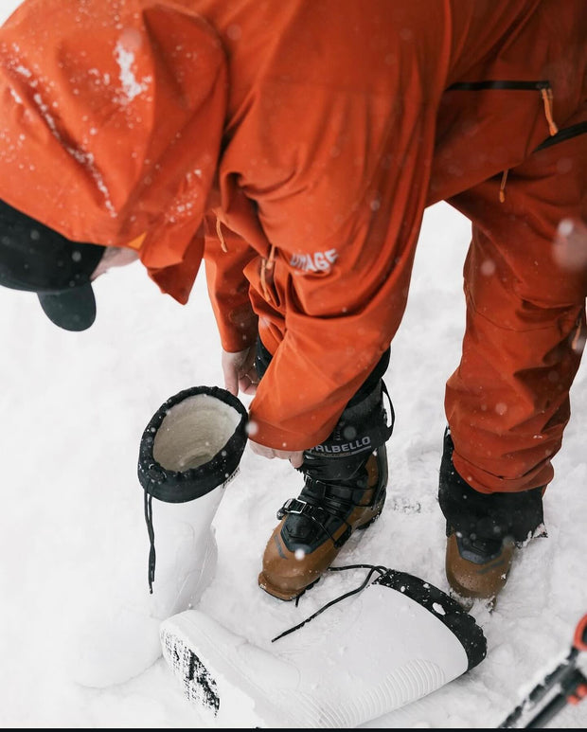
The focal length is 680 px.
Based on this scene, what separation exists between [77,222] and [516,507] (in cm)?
104

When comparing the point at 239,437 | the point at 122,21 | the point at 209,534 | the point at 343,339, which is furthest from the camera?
the point at 209,534

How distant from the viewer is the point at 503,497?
1.36 metres

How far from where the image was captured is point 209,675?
1124 mm

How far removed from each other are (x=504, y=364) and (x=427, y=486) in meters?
0.55

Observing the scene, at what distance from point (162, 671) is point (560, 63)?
1.25 metres

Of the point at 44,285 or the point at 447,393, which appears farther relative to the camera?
the point at 447,393

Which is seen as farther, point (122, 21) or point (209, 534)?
point (209, 534)

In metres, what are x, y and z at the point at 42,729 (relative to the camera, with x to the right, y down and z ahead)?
(-0.43, 0.62, 1.16)

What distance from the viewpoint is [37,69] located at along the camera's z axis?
26.8 inches

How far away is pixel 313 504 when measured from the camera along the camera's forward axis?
1505mm

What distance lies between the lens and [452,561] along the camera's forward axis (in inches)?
56.1

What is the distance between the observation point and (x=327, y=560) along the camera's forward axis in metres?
1.48

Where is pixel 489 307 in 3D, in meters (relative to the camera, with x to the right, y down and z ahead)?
(0.34, -0.10, 1.17)

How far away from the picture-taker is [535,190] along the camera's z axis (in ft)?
3.43

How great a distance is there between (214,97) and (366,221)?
22 centimetres

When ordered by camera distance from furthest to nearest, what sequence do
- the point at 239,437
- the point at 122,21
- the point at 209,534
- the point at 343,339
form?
the point at 209,534 > the point at 239,437 > the point at 343,339 > the point at 122,21

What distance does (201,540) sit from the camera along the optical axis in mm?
1292

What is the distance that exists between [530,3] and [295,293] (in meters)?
0.50

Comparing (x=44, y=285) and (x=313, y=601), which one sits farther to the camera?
(x=313, y=601)

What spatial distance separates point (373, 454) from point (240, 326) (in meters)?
0.41

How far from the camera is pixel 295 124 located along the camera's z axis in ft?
2.44

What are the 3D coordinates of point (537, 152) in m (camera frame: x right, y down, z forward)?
(0.37, -0.32, 1.02)
